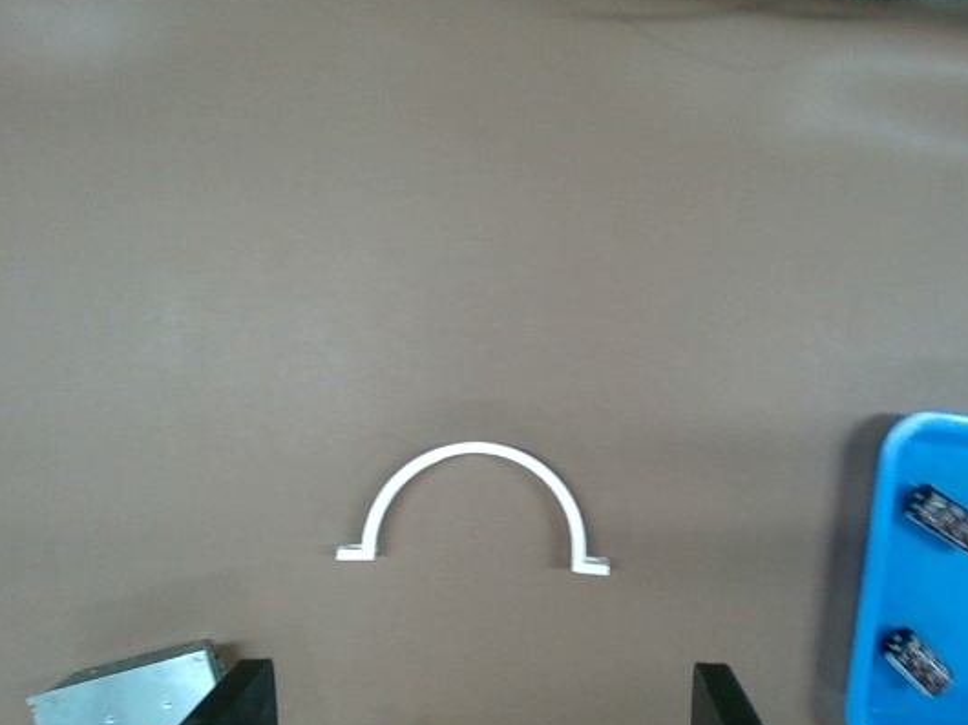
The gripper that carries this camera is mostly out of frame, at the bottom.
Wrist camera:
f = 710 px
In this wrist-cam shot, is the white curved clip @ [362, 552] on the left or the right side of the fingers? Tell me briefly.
Going by the photo, left.

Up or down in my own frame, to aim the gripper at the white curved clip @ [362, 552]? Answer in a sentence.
You'd move down.

